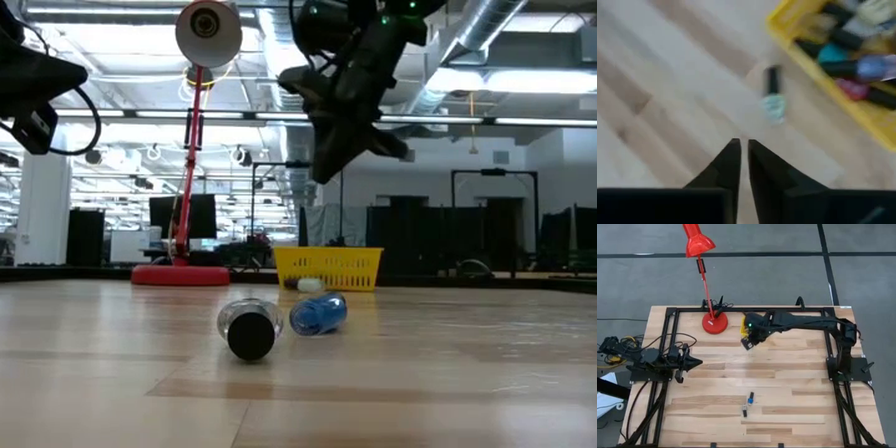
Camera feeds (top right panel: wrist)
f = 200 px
[request] my fingertips and the yellow bin at (893, 140), less than 0.08 m apart? True or false?
[reply] False
